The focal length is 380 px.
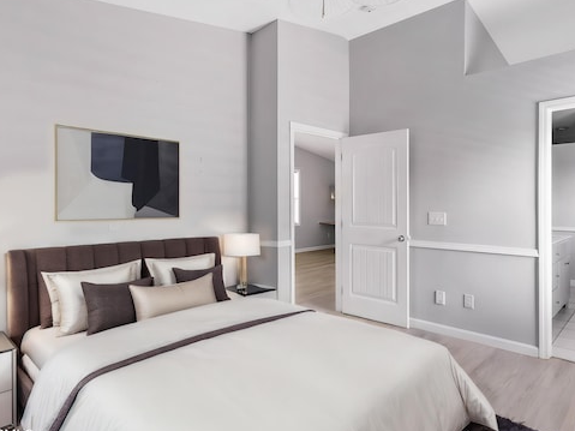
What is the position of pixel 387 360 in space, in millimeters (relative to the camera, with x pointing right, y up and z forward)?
(461, -666, 1742)

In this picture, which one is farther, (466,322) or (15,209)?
(466,322)

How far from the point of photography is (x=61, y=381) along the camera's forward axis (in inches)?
71.3

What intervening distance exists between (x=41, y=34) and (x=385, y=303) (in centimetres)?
375

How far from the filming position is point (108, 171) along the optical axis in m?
3.12

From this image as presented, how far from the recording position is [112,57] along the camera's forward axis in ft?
10.2

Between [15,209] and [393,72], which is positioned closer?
[15,209]

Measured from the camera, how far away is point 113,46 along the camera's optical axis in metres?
3.12

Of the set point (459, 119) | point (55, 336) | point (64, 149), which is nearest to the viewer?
point (55, 336)

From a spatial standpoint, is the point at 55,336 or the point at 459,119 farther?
the point at 459,119

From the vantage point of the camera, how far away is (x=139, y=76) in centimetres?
327

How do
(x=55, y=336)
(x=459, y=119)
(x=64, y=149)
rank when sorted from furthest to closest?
(x=459, y=119)
(x=64, y=149)
(x=55, y=336)

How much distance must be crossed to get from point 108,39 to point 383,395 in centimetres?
323

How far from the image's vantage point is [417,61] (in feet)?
12.2

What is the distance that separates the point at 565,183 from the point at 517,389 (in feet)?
13.3

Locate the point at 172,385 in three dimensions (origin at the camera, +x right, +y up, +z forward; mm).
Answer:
(-442, -658, 1524)

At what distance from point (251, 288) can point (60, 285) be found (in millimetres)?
1607

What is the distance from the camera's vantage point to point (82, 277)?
262 cm

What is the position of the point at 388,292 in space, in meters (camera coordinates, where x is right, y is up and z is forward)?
(1.05, -0.79, 3.90)

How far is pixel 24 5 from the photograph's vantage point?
275 centimetres

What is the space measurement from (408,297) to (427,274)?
30 cm

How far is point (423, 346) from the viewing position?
193 centimetres

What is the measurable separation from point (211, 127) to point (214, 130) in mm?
34
